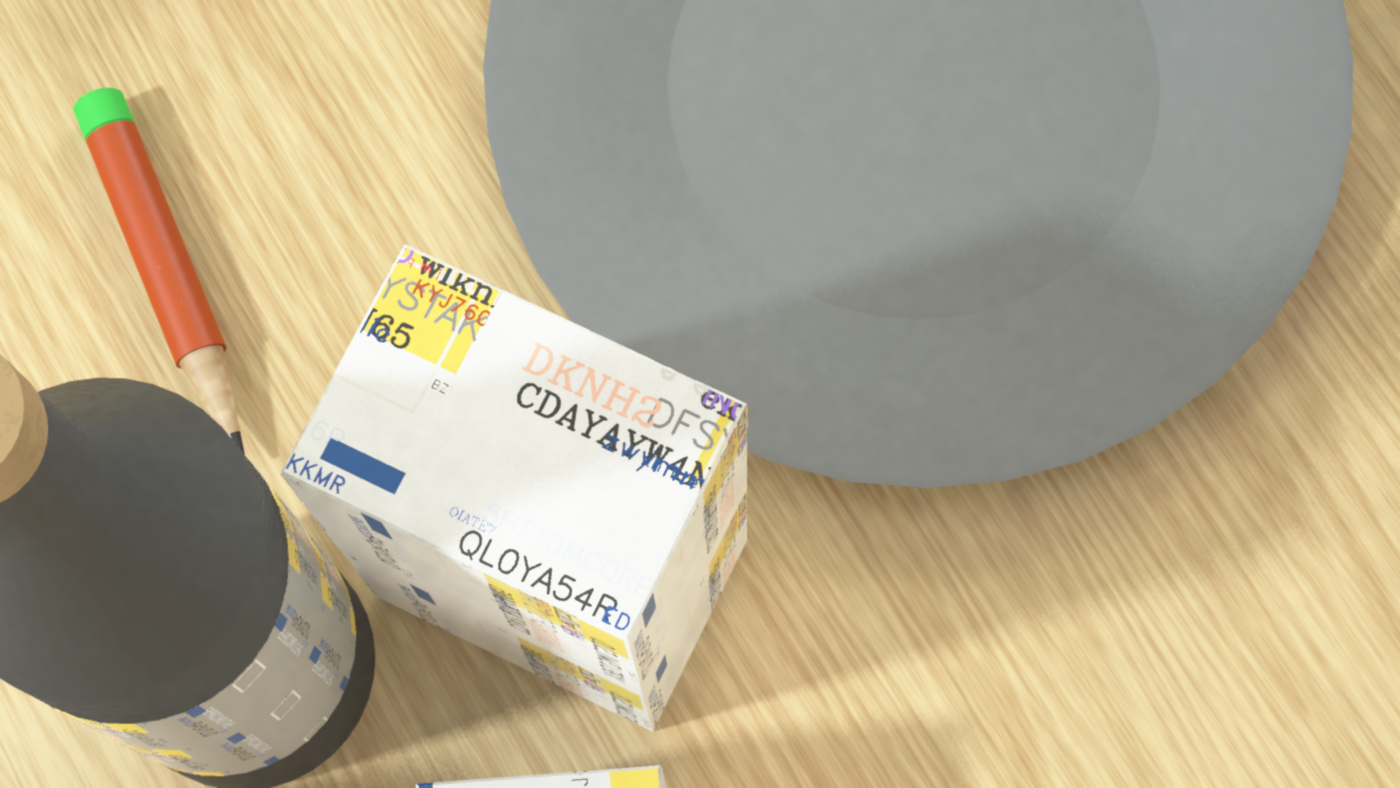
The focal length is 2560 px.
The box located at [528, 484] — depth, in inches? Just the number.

23.9

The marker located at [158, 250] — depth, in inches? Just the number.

30.7

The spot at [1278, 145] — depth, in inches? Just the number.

30.9

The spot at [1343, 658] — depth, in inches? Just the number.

29.9

